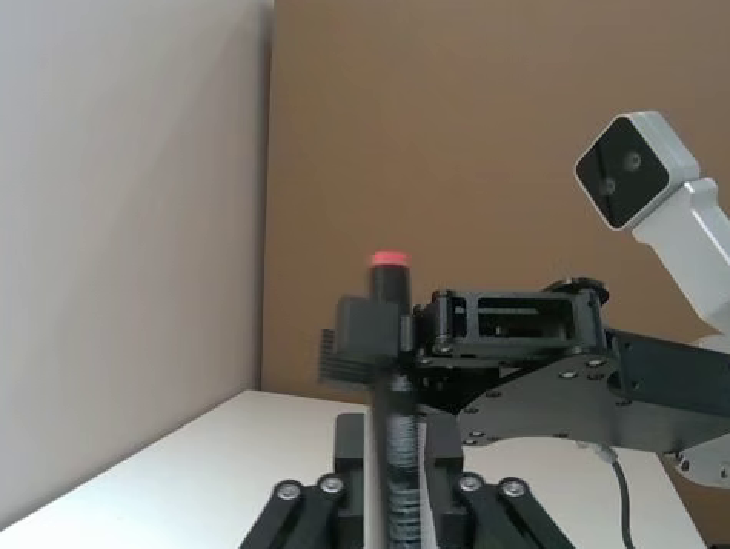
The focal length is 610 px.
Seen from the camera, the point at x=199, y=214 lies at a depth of 67.0 centimetres.
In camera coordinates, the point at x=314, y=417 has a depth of 71.7 centimetres.
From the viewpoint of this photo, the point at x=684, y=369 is 20.1 centimetres away.
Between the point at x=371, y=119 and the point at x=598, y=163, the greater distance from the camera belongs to the point at x=371, y=119.
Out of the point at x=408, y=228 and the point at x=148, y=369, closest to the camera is the point at x=148, y=369.
